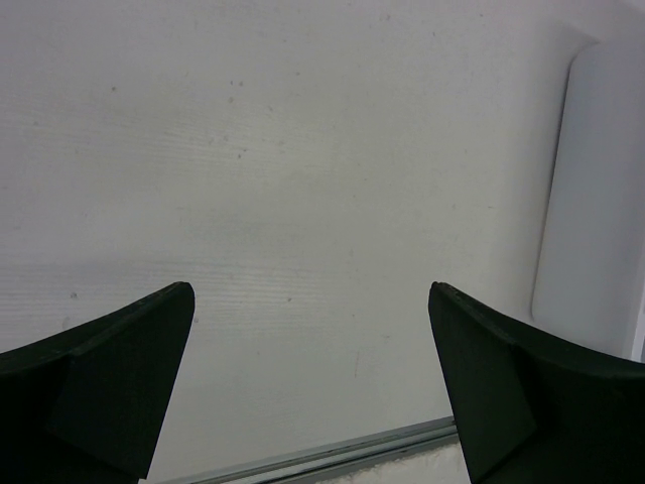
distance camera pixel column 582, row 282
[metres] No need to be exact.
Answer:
Roughly 0.47 m from the viewpoint.
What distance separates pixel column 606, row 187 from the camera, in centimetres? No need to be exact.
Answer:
Around 45 cm.
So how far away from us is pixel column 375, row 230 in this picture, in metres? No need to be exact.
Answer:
Its depth is about 0.40 m.
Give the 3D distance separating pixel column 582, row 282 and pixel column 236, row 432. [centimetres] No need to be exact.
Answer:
I'd say 43 cm.
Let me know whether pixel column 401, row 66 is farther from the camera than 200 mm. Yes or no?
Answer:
yes
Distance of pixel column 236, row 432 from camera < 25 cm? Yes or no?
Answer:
no
